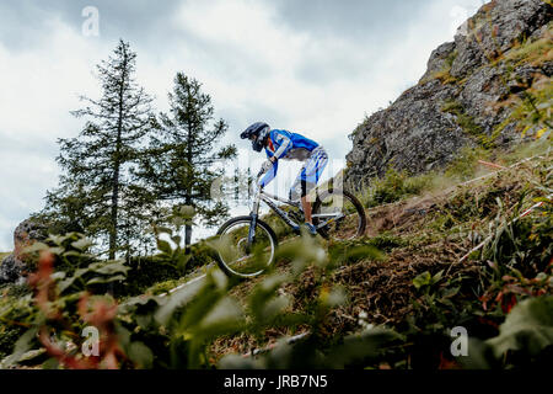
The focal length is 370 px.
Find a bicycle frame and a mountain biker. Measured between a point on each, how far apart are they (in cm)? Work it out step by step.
Bicycle frame: at (282, 212), depth ~ 426.3 cm
Mountain biker: at (289, 152), depth ~ 446.6 cm
Gap across the image ~ 73.0 cm
Depth gap = 446.6 - 426.3 = 20.3 cm
Distance = sqrt(gap across the image**2 + depth gap**2) = sqrt(73.0**2 + 20.3**2) = 75.8 cm
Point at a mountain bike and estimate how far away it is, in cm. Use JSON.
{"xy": [262, 239], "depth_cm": 411.6}
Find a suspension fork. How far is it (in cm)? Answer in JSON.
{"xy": [253, 222], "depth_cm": 375.2}
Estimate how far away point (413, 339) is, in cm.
139.4
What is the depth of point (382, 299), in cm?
179.3
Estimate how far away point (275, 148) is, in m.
4.358
